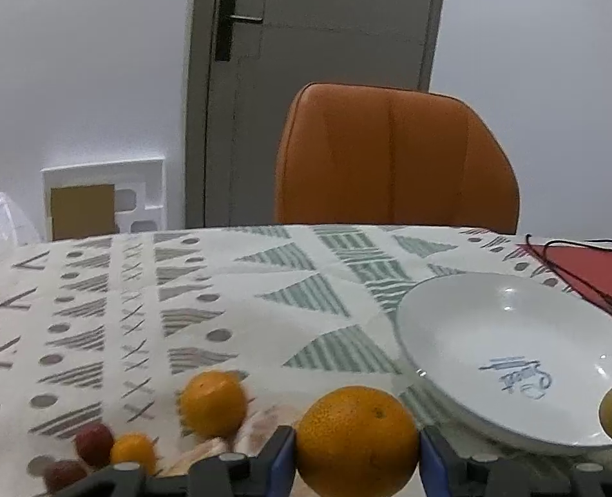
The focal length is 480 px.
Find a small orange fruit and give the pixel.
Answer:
[134,452]

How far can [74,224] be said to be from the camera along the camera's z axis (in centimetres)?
155.1

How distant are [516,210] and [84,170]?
4.478ft

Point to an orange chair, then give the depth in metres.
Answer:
[395, 158], 0.832 metres

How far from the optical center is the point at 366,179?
0.80 meters

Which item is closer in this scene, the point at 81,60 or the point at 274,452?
the point at 274,452

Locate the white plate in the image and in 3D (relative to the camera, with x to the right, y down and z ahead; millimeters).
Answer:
(527, 338), at (176, 68, 349)

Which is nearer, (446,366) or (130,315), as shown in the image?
(446,366)

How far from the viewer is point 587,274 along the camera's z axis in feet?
1.71

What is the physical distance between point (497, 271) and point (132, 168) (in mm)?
1400

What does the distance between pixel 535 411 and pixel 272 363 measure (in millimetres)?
178

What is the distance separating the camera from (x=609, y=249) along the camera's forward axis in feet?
2.02

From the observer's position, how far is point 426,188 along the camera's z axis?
33.25 inches

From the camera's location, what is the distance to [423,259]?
18.87 inches

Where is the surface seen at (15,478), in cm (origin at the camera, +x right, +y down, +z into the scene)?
(-16.2, 11.4, 20.1)

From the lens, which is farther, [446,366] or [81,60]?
[81,60]

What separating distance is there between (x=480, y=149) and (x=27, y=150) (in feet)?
4.78

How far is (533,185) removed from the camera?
119.4 cm

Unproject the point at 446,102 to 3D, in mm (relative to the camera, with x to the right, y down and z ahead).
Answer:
(257, -286, 859)

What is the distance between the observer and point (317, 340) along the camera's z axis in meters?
0.33
